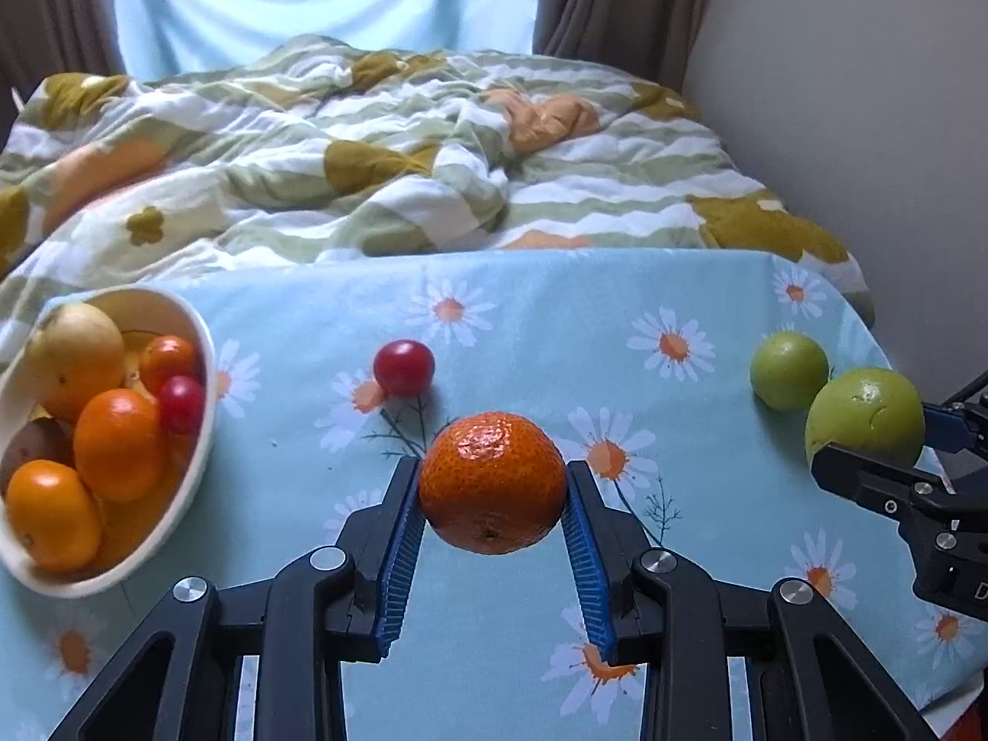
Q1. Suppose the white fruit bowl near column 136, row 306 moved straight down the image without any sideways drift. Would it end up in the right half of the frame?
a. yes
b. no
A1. b

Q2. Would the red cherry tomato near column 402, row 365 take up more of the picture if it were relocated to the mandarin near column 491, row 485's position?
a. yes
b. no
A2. a

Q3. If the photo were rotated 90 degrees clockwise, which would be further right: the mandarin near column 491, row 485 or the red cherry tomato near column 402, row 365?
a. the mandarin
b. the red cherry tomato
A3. b

